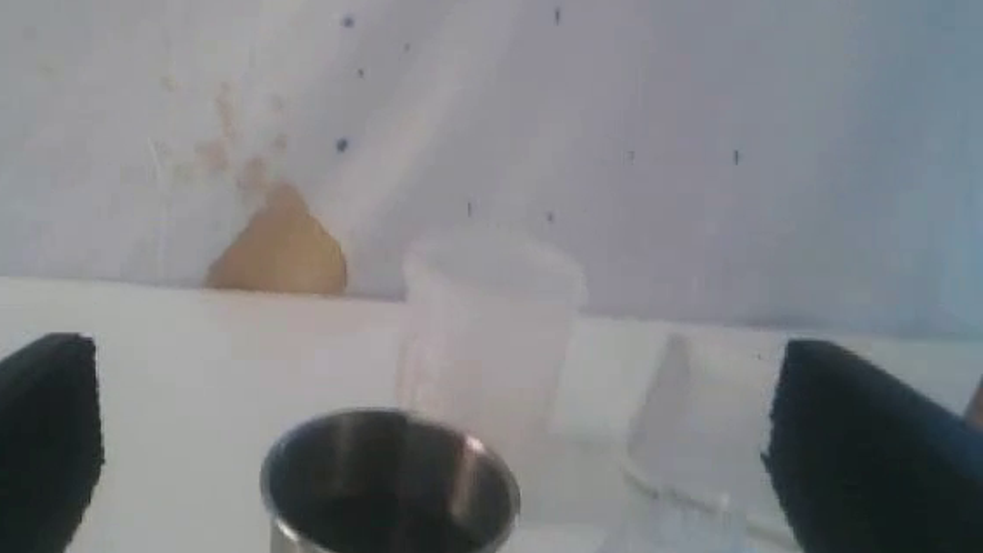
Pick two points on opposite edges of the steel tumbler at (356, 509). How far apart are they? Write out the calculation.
Actual span ≈ 8.4 cm
Edges: (267, 509), (519, 509)
Span in the image = 519 - 267 = 252 px
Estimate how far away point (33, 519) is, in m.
0.095
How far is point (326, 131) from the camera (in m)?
0.650
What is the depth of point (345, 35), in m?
0.629
